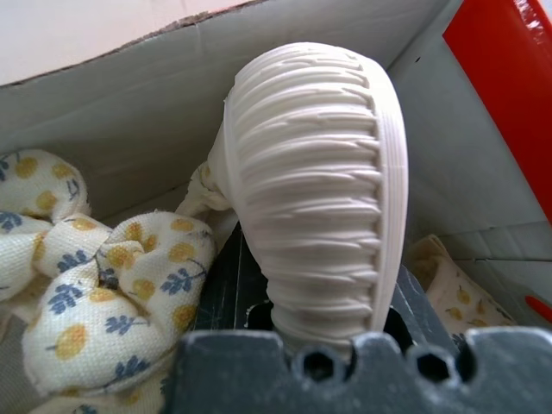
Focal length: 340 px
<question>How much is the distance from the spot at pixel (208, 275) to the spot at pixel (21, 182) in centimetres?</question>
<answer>4.9 centimeters</answer>
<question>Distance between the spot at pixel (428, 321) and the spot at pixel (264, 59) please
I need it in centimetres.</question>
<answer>5.6 centimeters</answer>
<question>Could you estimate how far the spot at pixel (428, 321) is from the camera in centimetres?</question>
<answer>5.8 centimeters</answer>
